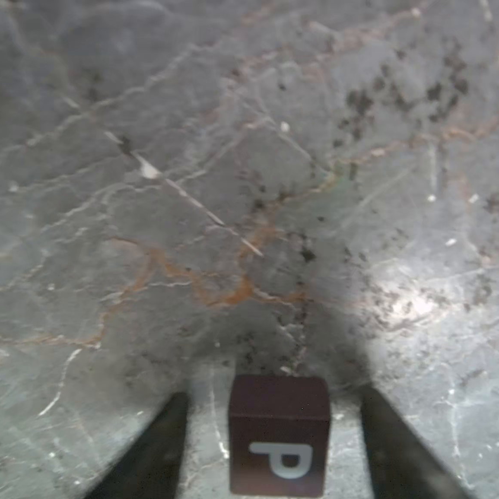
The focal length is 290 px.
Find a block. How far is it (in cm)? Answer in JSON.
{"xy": [279, 407], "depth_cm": 8.3}
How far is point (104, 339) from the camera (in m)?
0.09
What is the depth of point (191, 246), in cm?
8.1
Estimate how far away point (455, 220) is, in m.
0.08
